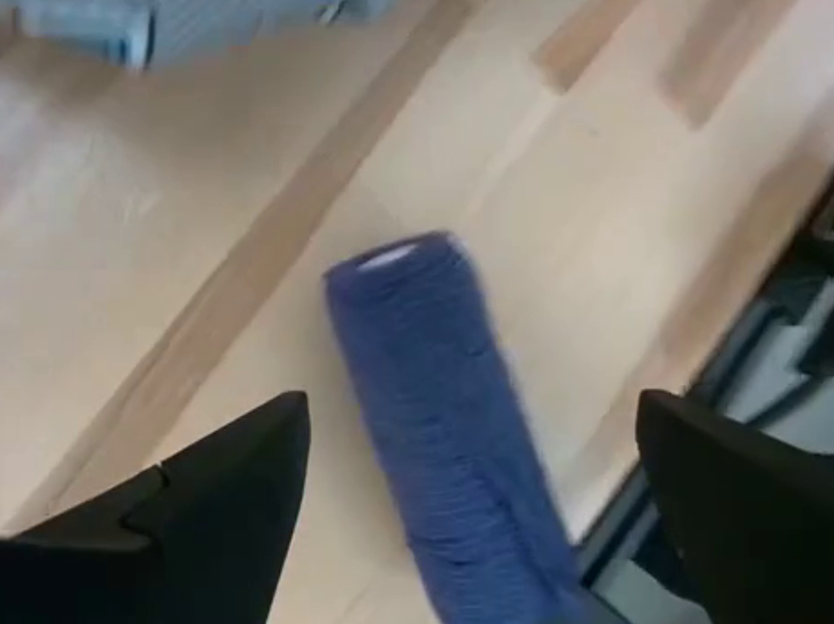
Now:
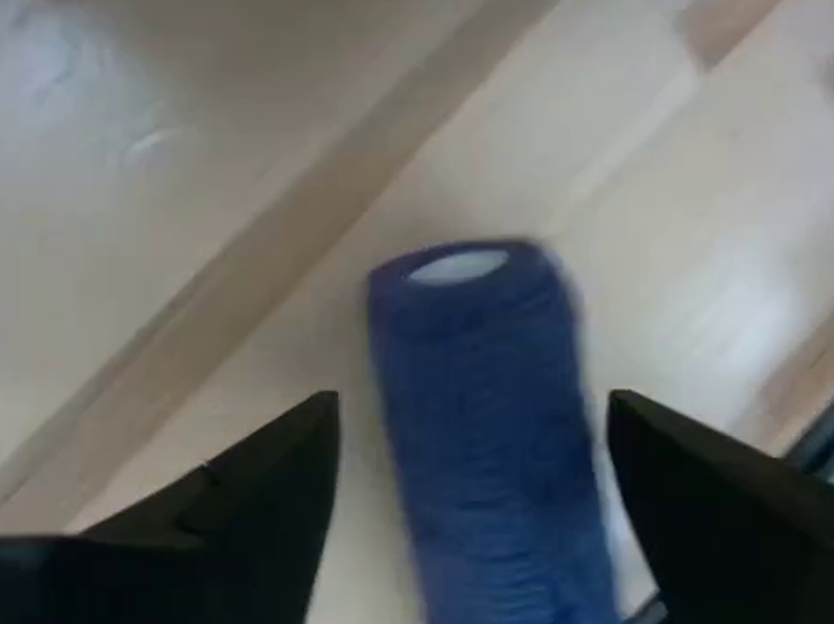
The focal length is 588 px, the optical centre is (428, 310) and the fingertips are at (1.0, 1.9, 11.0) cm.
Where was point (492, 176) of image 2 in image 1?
[410, 192]
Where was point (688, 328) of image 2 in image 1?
[584, 291]
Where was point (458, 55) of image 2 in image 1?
[370, 107]
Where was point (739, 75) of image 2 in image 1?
[590, 92]
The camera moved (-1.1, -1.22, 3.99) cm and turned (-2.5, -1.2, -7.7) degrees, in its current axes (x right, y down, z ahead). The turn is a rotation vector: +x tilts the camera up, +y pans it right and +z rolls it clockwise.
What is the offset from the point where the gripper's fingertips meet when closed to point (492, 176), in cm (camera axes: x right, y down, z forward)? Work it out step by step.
Same point in image 1: (410, 192)
Lens distortion: small
Corrected for the turn = (410, 192) rotated by (2.5, 1.2, 7.7) degrees = (440, 165)
Shift in x = 440 - 492 = -52 px
Pixels from centre = 440 - 428 = 12 px
Depth = (focal length * move right - pixels from centre * move ahead) / shift = (588 * (-1.1) - 12 * 3.99) / (-52) = (-646.8 - 47.88) / (-52) = -694.68 / (-52) = 13.4 cm
Right of the camera = (x - centre x) * depth / focal length = (492 - 428) * 13.4 / 588 = 1.5 cm
Down from the camera = (y - centre y) * depth / focal length = (176 - 310) * 13.4 / 588 = -3.1 cm
From the fingertips = (right, down, depth) - fingertips = (1.5, -3.1, 13.4) - (1.0, 1.9, 11.0) = (0.5, -5.0, 2.4) cm
Would closing now pinch that exact spot? no
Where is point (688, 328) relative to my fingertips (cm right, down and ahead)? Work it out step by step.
Same point in image 1: (584, 291)
Lens distortion: small
Corrected for the turn = (584, 291) rotated by (2.5, 1.2, 7.7) degrees = (600, 287)
Shift in x = 600 - 688 = -88 px
Pixels from centre = 600 - 428 = 172 px
Depth = (focal length * move right - pixels from centre * move ahead) / shift = (588 * (-1.1) - 172 * 3.99) / (-88) = (-646.8 - 686.28) / (-88) = -1333.08 / (-88) = 15.1 cm
Right of the camera = (x - centre x) * depth / focal length = (688 - 428) * 15.1 / 588 = 6.7 cm
Down from the camera = (y - centre y) * depth / focal length = (328 - 310) * 15.1 / 588 = 0.5 cm
From the fingertips = (right, down, depth) - fingertips = (6.7, 0.5, 15.1) - (1.0, 1.9, 11.0) = (5.7, -1.4, 4.1) cm
Would closing now pinch that exact spot? no
